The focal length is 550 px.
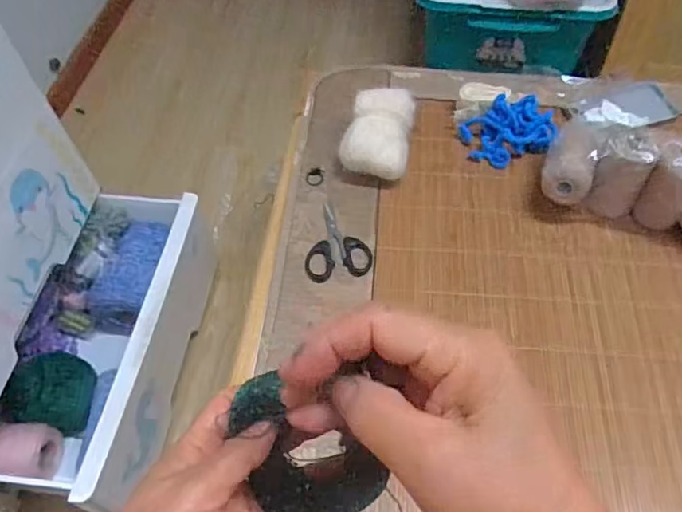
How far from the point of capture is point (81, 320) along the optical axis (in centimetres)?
112.9

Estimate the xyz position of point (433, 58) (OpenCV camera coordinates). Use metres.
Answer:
(0.247, -0.526, 1.465)

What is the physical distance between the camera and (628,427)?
1.732 ft

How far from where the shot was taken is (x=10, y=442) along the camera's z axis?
93.7 centimetres

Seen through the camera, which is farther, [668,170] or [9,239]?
[9,239]

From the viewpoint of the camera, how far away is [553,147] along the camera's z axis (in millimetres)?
649

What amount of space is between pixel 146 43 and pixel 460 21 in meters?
1.034

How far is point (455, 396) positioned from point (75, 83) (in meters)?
1.849

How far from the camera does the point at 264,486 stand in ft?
1.073

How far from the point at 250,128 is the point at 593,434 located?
1311mm

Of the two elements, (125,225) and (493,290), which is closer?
(493,290)

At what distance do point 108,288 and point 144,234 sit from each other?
0.419 ft

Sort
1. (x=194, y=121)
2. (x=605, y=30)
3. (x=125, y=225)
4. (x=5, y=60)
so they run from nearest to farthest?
(x=5, y=60), (x=125, y=225), (x=605, y=30), (x=194, y=121)

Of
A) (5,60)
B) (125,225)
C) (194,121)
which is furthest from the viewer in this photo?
(194,121)

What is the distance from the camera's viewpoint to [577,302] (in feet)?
1.987

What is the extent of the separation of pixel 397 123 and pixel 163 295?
53.2cm

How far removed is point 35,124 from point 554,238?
81.4 cm

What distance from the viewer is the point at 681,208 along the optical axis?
1.980 ft

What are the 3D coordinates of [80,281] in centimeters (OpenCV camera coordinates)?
(-49.4, 4.9, 108.4)

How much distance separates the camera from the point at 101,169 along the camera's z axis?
5.143 feet

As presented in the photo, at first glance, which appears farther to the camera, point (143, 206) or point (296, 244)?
point (143, 206)

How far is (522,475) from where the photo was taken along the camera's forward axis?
0.600ft

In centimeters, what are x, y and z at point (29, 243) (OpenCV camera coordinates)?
(-50.5, -2.0, 92.9)
